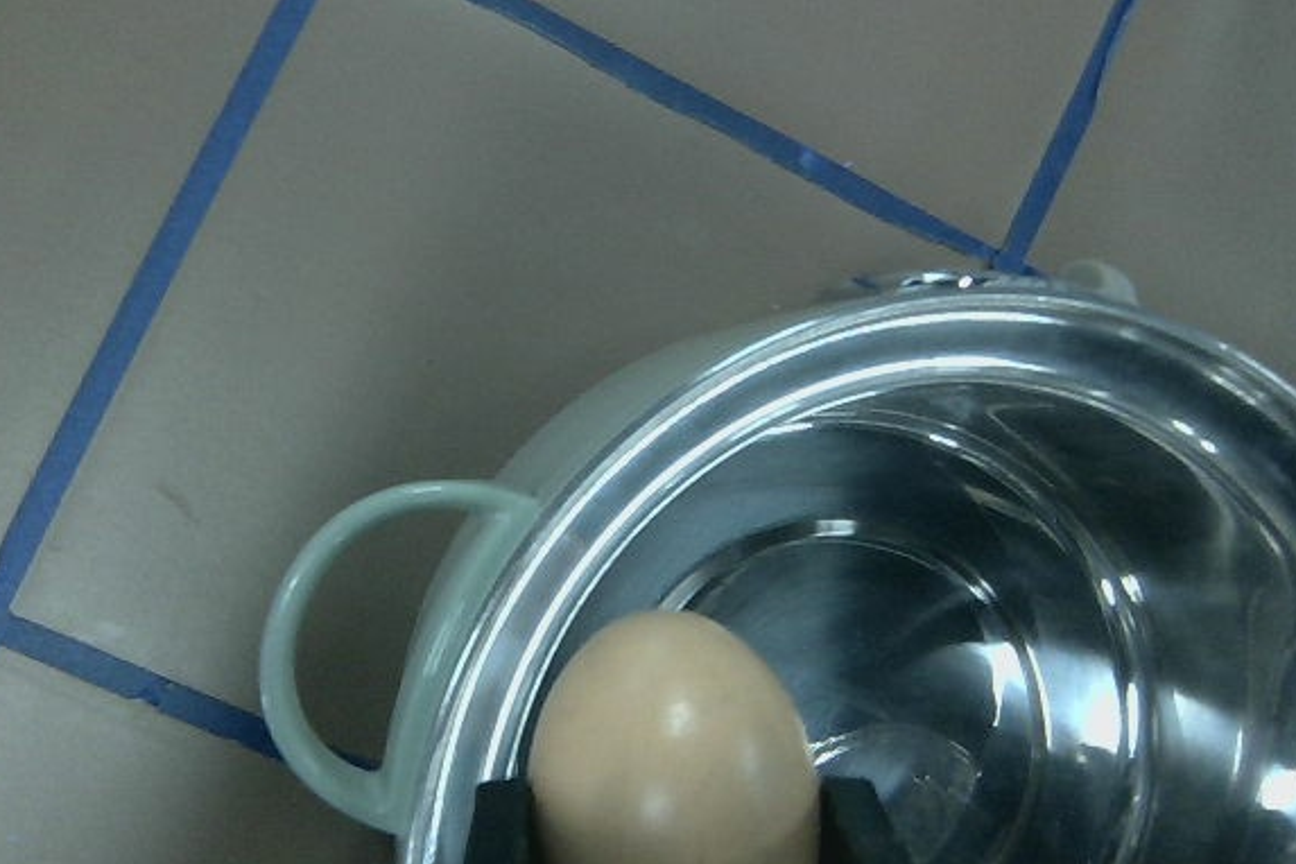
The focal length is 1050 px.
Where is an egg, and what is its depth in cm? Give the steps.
Location: (672, 779)
Opposite edges: (537, 810), (817, 810)
Size in pixels = 817 − 537 = 280 px
Real size ≈ 4.1 cm
Depth = focal length × real size / size in pixels = 1050 × 4.1 / 280 = 15.4 cm
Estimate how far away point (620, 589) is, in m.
0.284
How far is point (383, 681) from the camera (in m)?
0.329
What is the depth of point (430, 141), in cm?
32.9
